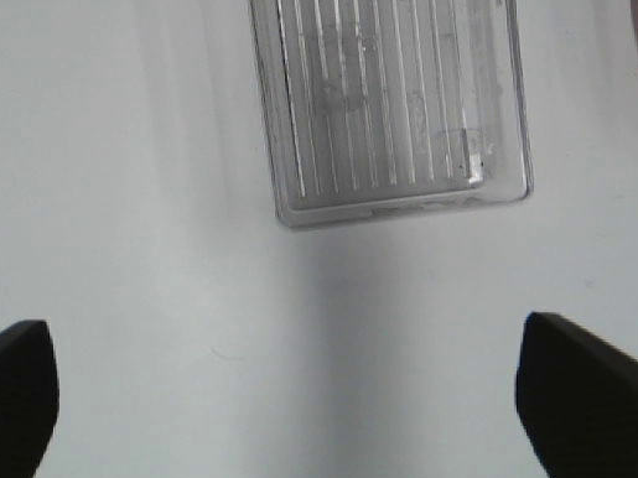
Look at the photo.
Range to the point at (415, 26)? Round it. Approximately 35 cm
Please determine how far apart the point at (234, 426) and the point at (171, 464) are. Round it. Approximately 4 cm
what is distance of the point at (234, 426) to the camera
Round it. Approximately 37 cm
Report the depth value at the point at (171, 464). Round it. Approximately 37 cm
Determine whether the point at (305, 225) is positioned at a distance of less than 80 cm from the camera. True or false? True
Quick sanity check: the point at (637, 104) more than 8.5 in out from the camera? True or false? True
